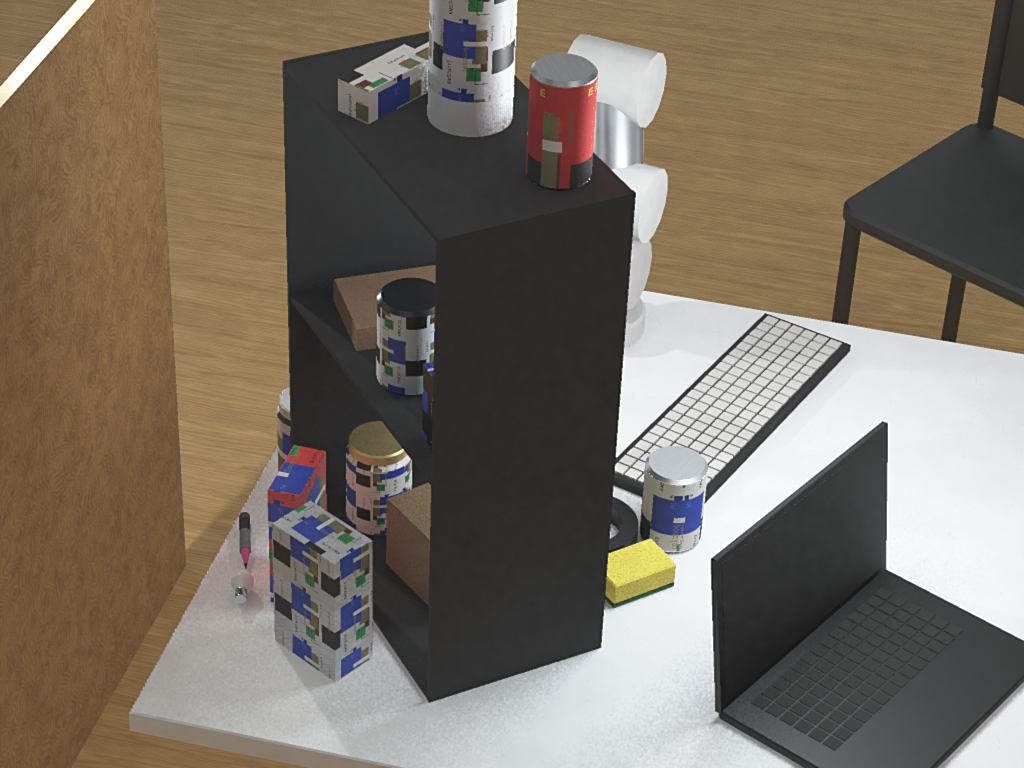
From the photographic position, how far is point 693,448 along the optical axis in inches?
119.32

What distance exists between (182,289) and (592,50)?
1.676 m

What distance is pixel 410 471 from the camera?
285.9cm

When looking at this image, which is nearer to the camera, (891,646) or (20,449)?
(891,646)

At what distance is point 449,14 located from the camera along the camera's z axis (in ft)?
7.880

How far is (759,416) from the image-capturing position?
309.1cm

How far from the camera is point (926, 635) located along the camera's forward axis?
2767mm

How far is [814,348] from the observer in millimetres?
3219

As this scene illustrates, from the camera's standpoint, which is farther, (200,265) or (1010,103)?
(1010,103)

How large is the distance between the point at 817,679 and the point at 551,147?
2.359 feet

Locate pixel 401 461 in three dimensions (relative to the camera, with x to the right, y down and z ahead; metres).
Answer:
(-0.129, 0.091, 2.835)

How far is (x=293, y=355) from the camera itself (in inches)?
110.70

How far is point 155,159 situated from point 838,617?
122.1 centimetres

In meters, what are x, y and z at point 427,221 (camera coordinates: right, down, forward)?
(-0.082, -0.157, 2.341)

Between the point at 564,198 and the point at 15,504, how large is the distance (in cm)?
105.8

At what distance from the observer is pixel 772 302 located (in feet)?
14.938

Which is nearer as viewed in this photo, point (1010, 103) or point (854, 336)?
point (854, 336)

